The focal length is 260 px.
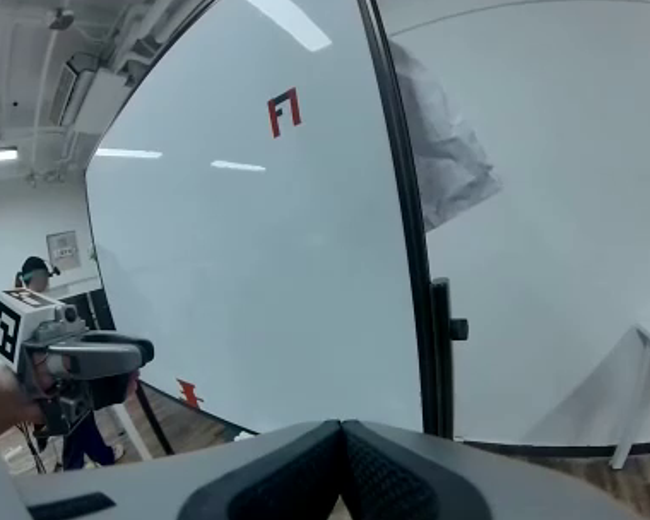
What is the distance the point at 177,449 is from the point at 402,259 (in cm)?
221.9

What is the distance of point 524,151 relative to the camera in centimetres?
67.6

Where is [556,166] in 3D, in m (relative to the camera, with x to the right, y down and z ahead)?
(0.723, -0.323, 0.638)

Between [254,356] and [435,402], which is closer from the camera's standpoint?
[435,402]

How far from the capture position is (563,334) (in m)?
0.719

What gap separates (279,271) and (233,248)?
10.3cm

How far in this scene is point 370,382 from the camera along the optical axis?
12.74 inches

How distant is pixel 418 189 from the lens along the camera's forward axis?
0.878ft

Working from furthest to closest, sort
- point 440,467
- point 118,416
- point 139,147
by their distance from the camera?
1. point 118,416
2. point 139,147
3. point 440,467

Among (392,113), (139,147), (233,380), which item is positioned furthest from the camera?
(139,147)

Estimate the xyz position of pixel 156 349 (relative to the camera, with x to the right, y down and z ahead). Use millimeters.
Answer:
(-523, 261, 685)

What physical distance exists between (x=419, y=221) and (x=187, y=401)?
779 mm

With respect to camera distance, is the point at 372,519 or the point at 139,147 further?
the point at 139,147

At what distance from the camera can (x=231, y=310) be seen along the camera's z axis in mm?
447

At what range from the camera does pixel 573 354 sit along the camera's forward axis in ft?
2.307

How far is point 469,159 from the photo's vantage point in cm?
26.0

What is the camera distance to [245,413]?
491mm

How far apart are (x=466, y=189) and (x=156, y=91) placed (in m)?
0.666

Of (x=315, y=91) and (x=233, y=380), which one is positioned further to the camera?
(x=233, y=380)

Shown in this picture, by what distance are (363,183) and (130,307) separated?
855 mm

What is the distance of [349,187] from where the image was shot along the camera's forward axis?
0.302 m

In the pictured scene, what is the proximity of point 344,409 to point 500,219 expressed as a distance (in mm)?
794

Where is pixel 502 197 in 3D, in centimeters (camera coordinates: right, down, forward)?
(58.0, -22.3, 75.2)
